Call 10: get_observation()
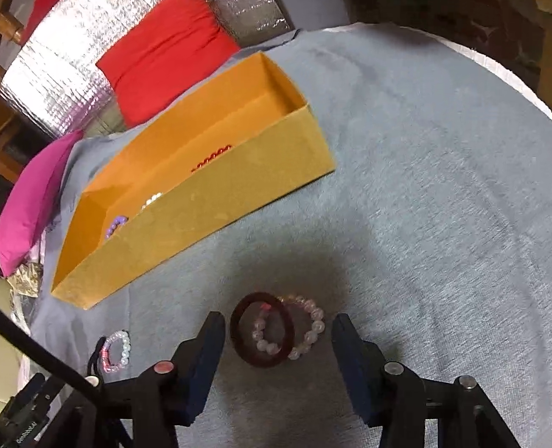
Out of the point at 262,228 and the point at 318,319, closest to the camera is the point at 318,319.
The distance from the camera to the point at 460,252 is 12.8 cm.
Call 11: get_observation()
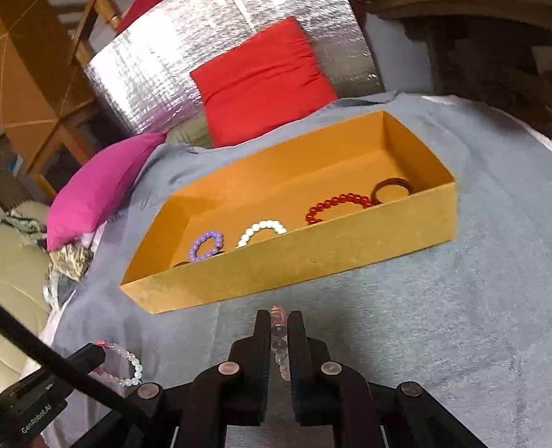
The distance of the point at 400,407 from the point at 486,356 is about 13.1 cm.
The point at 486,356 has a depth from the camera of 11.8 cm.
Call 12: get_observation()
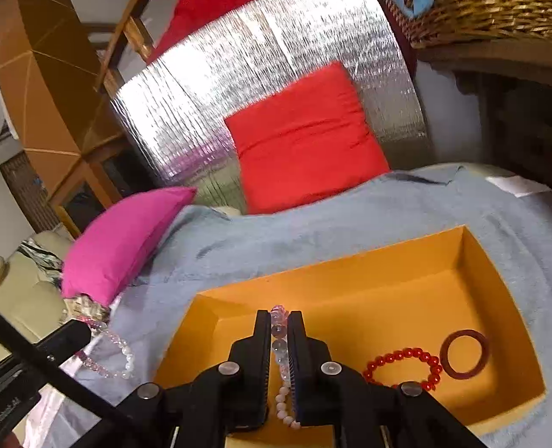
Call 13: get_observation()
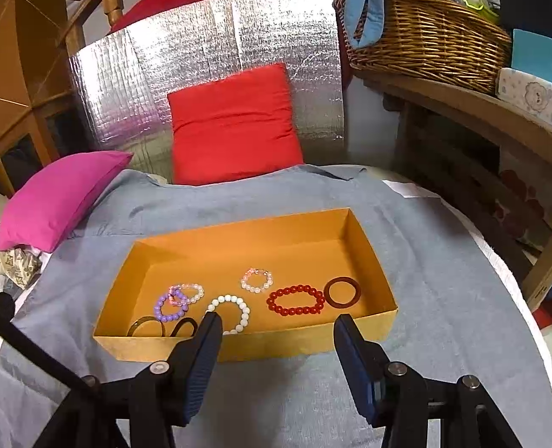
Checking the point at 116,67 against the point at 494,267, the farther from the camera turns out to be the point at 116,67.
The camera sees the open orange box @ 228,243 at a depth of 41.6 cm.
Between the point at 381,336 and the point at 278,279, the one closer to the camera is the point at 381,336.
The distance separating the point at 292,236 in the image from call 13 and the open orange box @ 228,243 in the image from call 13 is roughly 10.5 cm.
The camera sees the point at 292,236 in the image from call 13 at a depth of 41.7 cm.
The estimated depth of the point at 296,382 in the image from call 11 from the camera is 7.1 cm.
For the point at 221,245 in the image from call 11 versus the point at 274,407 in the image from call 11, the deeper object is the point at 221,245 in the image from call 11.
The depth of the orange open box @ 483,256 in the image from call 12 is 18.9 cm.
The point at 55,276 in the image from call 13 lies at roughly 45.1 cm from the camera.
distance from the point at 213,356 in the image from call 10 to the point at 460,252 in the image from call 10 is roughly 14.6 cm
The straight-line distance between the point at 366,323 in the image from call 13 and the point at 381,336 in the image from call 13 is 4.6 cm.
